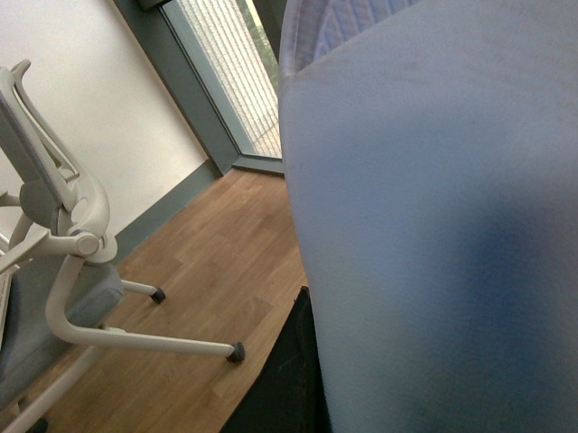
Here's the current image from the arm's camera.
Query: From the camera's point of view, is the point at [184, 395] or the point at [248, 244] farther away?
Result: The point at [248, 244].
Query: Estimate the true distance between the point at [182, 260] and the point at [463, 246].
Result: 51.5 inches.
Query: Estimate the distance from the camera to the point at [108, 394].
Result: 38.5 inches.
Query: what is distance of the point at [463, 246] to the camera
Result: 3.4 inches.
